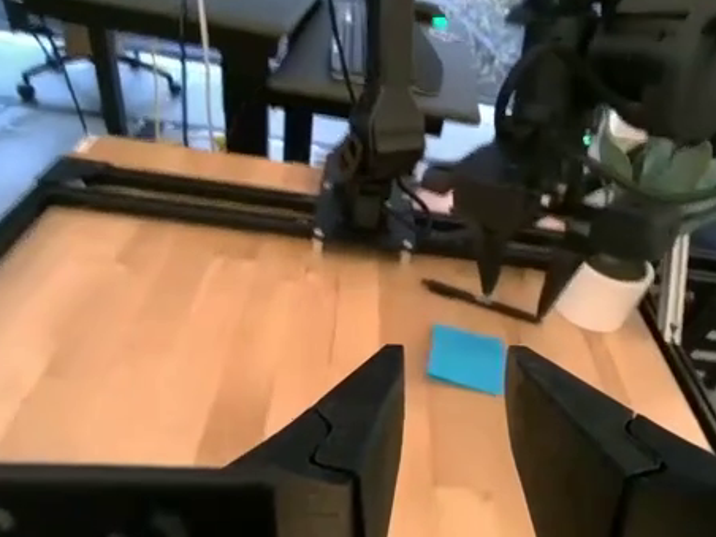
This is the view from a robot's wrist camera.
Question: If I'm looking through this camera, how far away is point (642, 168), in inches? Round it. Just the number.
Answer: 20

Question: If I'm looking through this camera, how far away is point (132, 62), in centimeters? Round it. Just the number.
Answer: 308

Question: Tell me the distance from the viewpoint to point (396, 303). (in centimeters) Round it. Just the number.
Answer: 57

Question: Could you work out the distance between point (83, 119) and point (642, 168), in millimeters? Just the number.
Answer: 2735

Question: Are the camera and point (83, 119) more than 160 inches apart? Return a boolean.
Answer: False

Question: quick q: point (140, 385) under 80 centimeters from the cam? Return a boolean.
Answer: True

